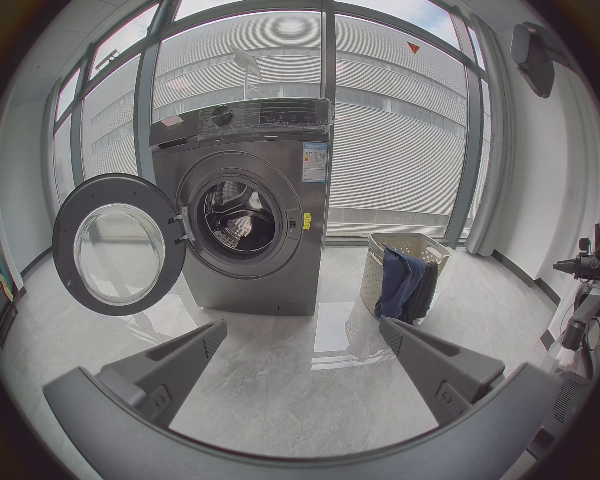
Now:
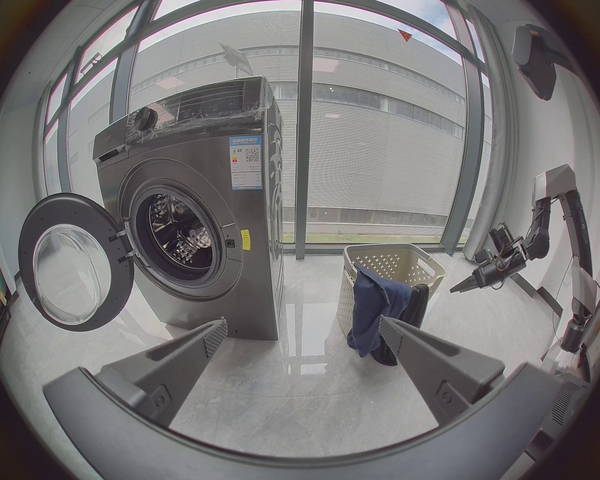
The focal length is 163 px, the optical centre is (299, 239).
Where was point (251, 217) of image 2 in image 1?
[313, 204]
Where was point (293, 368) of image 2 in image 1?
[329, 338]
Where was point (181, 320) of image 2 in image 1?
[223, 301]
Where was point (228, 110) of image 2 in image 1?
[305, 122]
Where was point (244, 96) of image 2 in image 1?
[317, 113]
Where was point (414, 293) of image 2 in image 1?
[427, 267]
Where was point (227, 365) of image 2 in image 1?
[270, 340]
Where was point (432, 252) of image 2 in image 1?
[438, 242]
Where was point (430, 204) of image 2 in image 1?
[433, 204]
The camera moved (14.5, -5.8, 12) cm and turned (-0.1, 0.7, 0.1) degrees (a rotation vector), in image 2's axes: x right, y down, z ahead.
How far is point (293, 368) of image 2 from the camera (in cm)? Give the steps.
In image 1: (329, 338)
Lens distortion: too large to triangulate
Depth ≈ 50.6 cm
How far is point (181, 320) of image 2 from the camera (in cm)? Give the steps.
In image 1: (223, 301)
Lens distortion: too large to triangulate
Depth ≈ 55.9 cm
